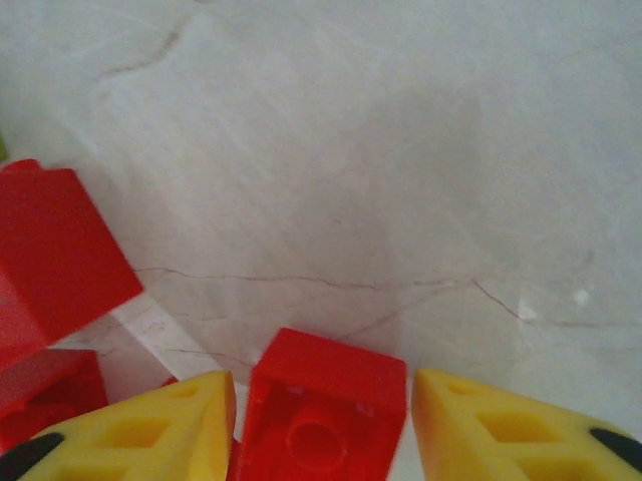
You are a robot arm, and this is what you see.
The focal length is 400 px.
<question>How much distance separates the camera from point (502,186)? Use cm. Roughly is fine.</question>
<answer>Point (502,186) sits about 8 centimetres away.</answer>
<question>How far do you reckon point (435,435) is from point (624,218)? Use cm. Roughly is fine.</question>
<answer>Approximately 6 centimetres.</answer>
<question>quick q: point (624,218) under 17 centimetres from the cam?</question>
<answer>Yes.</answer>
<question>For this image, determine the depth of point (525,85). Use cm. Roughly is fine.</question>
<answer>8 centimetres from the camera.</answer>
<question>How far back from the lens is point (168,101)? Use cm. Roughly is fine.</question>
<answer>I'd say 9 centimetres.</answer>
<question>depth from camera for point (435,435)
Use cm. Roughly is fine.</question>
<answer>That's 8 centimetres.</answer>
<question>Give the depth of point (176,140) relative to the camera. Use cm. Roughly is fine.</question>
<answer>The camera is 10 centimetres from point (176,140).</answer>
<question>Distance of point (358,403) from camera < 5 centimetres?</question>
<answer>No.</answer>
